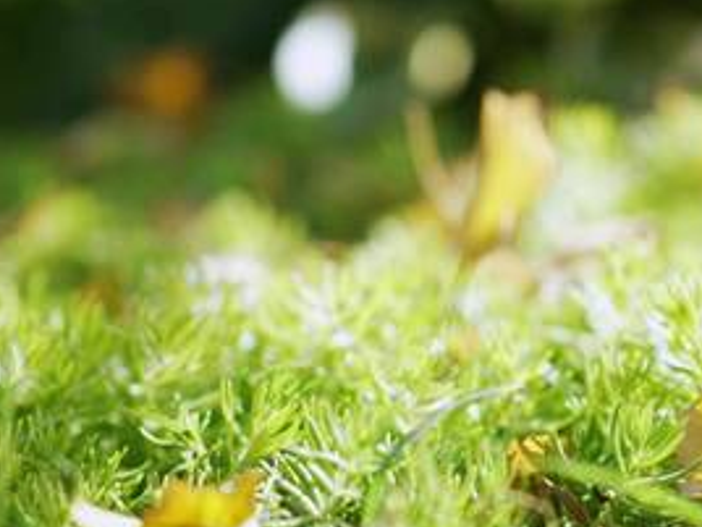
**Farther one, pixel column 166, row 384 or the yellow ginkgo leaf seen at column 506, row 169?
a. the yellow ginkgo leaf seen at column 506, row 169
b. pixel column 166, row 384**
a.

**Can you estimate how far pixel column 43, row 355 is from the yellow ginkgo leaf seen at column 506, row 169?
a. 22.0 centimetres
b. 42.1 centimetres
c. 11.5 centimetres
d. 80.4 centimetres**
a.

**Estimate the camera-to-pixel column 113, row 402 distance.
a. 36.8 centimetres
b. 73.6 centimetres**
b.

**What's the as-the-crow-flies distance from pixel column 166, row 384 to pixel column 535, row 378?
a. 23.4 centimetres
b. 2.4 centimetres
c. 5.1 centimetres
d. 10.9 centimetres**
d.

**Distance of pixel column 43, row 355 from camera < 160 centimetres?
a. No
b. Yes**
b.

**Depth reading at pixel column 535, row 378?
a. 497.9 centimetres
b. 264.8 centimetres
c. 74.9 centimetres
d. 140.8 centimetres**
c.

